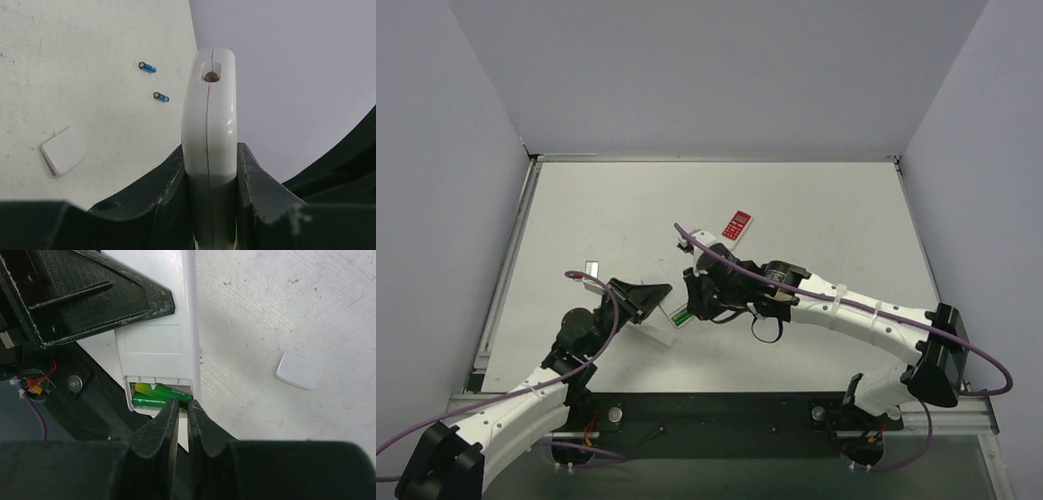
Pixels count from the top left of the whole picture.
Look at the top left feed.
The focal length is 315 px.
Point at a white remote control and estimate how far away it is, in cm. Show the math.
Pixel: (209, 125)
Opposite edges: (186, 173), (236, 173)
Size in pixels = 236 - 186 = 50 px
Actual size ≈ 1.5 cm
Depth = focal length × actual size / size in pixels = 315 × 1.5 / 50 = 9.4 cm
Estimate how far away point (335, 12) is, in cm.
78.7
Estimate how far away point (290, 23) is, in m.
0.813
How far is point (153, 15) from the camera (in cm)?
57.8
